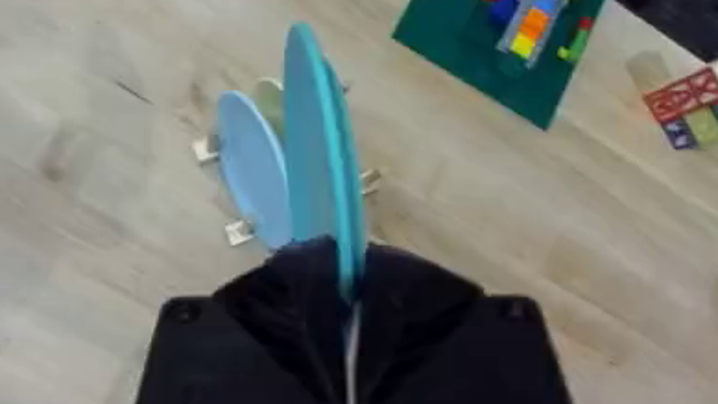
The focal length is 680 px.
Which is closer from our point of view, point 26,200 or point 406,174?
point 26,200

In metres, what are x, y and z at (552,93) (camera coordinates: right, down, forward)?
(0.173, -0.098, 0.609)

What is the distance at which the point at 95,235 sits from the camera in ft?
1.61

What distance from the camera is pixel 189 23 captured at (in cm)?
53.3

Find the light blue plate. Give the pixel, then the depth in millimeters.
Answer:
[248,161], 465 millimeters

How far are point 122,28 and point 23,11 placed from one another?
0.07 metres

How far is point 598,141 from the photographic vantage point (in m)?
0.62

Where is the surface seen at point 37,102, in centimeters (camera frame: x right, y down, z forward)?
(-23.7, -7.4, 49.4)

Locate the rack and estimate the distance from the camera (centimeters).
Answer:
(229, 225), 50.3 centimeters

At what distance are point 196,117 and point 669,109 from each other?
41.8 centimetres

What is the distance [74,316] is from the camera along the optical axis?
1.572 ft

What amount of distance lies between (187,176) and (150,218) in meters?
0.04

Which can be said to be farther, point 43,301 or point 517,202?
point 517,202

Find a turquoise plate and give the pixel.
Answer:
(322, 144)

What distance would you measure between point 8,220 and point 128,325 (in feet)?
0.37

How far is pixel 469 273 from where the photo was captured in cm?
56.5

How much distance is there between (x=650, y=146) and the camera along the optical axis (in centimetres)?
63.2

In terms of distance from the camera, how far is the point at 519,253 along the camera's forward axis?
580 mm

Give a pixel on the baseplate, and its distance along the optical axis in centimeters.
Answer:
[464, 26], 59.4 centimeters

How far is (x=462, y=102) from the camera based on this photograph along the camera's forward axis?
0.59 meters
